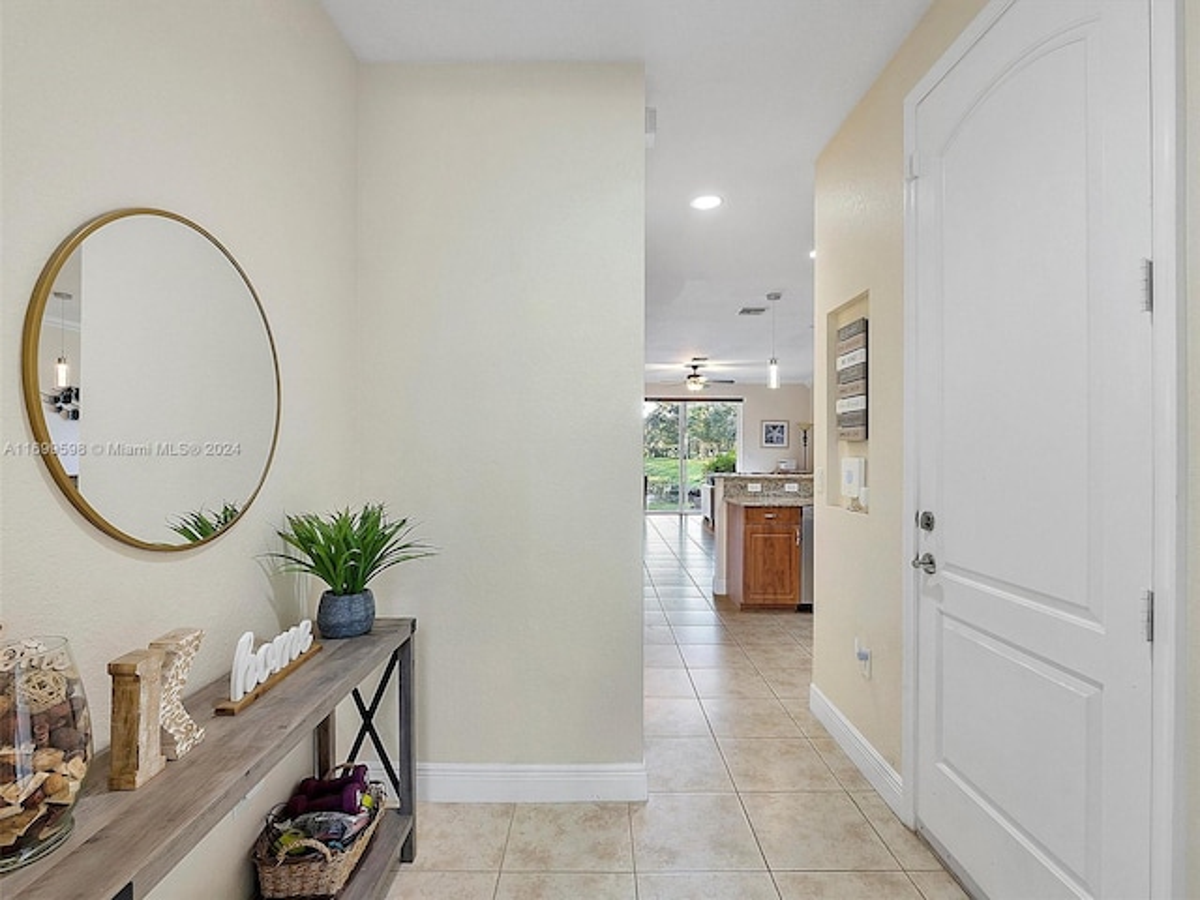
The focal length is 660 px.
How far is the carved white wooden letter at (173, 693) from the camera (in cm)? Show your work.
Edge pixels: (176, 629), (177, 759)
Physical size ≈ 22.7 cm
Apparent size = √((177 - 176)² + (759 - 629)²) = 130 px
Distance from the camera = focal length × physical size / apparent size = 660 × 22.7 / 130 = 115.2 cm
